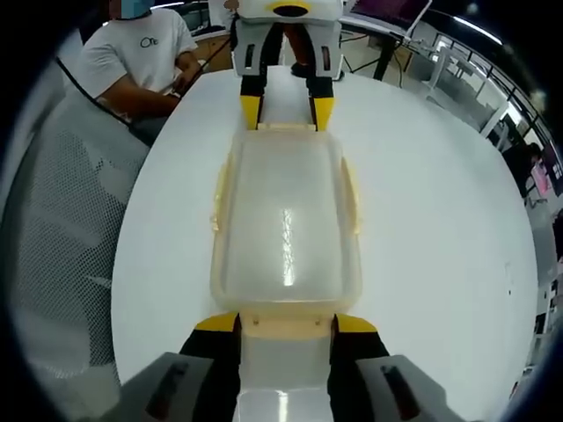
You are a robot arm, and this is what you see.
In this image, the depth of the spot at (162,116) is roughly 0.452 m.
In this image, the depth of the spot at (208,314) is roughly 0.122 m.
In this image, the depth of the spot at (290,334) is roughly 0.111 m.
